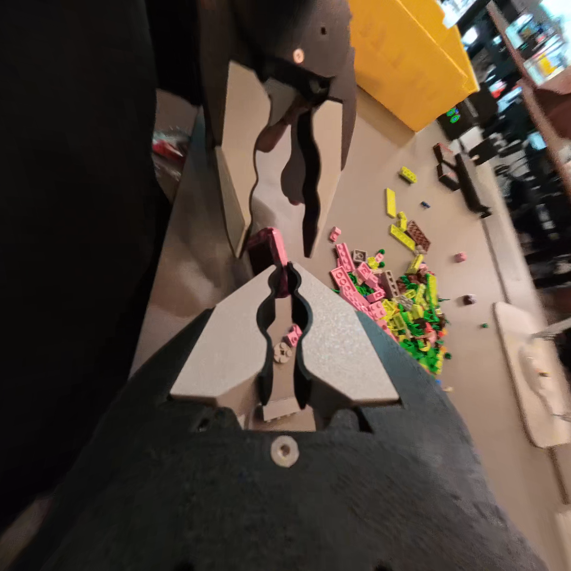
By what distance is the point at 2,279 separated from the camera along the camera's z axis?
8.7 centimetres

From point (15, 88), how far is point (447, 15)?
5306 mm

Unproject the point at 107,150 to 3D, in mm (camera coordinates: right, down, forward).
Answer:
(-88, -66, 118)

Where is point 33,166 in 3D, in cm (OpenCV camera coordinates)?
(-9.6, -4.5, 9.1)

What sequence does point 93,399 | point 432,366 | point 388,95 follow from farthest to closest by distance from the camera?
point 388,95 → point 432,366 → point 93,399

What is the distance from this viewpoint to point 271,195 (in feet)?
0.794

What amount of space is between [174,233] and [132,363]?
0.094 meters

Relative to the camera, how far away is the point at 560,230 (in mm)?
1461

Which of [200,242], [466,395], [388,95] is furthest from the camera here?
[388,95]

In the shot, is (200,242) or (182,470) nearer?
(182,470)

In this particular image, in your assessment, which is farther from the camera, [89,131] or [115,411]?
[89,131]

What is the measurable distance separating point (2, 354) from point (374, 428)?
133 mm

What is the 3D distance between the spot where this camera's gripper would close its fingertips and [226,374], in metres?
0.094

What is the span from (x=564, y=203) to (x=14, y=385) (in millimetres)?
2153

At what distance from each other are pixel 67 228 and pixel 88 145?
39 mm

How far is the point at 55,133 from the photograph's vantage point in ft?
0.316

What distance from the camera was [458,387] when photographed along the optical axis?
0.301 metres

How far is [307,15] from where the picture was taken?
0.421 feet

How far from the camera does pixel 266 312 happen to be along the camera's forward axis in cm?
10.1

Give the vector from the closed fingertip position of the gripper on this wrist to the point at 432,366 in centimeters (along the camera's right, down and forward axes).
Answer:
(17.1, 10.9, 12.7)

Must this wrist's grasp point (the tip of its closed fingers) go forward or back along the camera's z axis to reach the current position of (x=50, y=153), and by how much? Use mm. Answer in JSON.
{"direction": "back", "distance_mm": 57}

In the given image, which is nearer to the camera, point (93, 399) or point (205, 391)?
point (205, 391)

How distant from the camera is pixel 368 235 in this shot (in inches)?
11.93

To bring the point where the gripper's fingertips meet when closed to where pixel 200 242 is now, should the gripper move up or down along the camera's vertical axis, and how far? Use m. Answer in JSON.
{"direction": "up", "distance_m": 0.020}

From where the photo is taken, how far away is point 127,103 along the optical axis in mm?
126

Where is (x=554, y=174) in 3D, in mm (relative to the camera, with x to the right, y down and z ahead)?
(1676, -691, 1495)

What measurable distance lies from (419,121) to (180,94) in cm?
45.0
